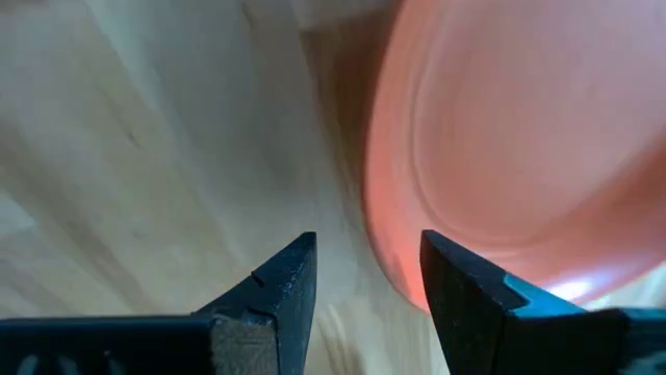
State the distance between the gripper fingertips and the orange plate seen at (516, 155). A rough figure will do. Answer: 7 cm.
